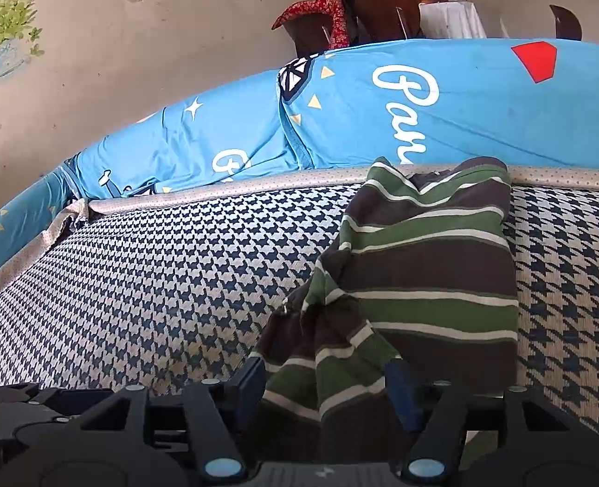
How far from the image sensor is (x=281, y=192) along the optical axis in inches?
18.69

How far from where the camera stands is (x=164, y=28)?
131.6cm

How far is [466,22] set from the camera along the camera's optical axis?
137.0 centimetres

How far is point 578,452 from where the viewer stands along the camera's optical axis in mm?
43

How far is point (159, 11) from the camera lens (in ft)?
4.17

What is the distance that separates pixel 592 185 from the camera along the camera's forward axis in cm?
28.3

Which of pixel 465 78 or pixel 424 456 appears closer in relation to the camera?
pixel 424 456

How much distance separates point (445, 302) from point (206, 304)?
219 millimetres

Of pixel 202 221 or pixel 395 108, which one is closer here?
pixel 395 108

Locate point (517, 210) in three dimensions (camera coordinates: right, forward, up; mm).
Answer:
(210, 287, 38)

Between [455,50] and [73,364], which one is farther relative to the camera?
[455,50]

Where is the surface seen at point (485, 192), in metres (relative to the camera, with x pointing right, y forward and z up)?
(0.152, 0.255, 0.046)

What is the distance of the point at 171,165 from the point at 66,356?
0.40m

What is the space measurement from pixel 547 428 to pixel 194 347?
0.881ft

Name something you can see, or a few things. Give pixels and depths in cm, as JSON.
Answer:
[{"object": "shirt", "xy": [428, 278], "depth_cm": 23.0}, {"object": "houndstooth cushion", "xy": [159, 297], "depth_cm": 36.4}, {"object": "blue cover", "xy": [507, 111], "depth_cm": 33.7}]

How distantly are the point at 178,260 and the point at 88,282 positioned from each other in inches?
7.55

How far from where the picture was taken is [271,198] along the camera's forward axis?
0.47m

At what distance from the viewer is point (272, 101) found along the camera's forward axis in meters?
0.49
